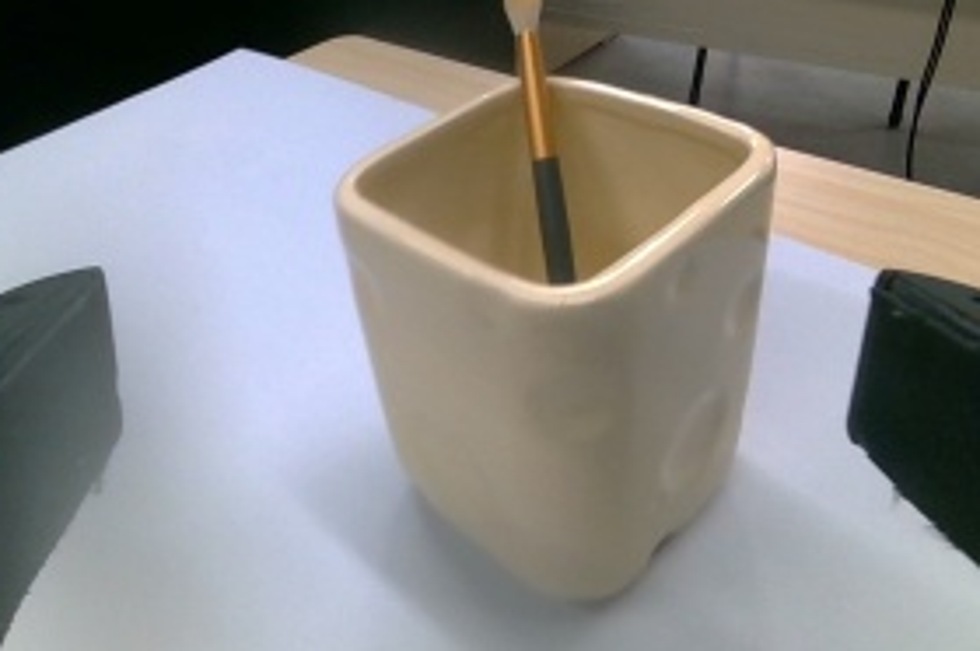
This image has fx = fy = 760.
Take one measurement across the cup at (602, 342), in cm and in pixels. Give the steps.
True size ≈ 9.8 cm
Opposite edges: (359, 310), (751, 363)
Size in pixels = sqrt((751 - 359)^2 + (363 - 310)^2) = 396 px
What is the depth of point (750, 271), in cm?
17.1
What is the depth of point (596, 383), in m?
0.15
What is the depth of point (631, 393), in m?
0.15
